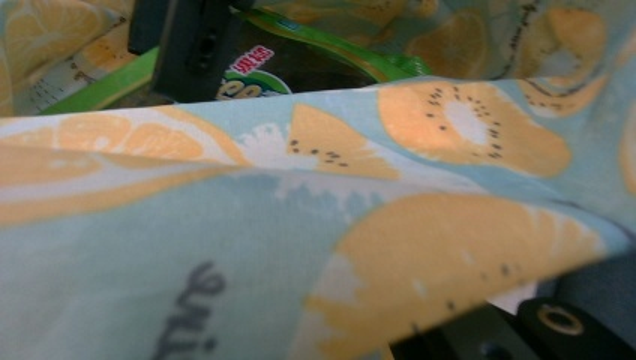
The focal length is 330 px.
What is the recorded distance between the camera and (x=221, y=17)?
0.336 feet

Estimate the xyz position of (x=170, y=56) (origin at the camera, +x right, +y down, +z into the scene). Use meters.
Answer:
(-0.047, -0.040, 0.104)

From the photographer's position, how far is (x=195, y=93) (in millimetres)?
116

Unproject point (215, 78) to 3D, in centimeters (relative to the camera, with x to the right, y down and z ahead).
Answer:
(-3.6, -3.6, 11.5)

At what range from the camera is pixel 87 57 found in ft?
0.521

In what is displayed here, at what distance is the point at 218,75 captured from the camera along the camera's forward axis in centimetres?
11.5

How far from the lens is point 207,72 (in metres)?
0.112

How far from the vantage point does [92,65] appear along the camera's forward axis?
15.6 cm

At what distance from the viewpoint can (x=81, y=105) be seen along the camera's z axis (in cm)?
12.7

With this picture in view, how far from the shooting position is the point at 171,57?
105 millimetres

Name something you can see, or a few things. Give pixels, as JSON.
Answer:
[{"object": "bag cloth", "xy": [300, 225]}, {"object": "packet", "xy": [315, 71]}]
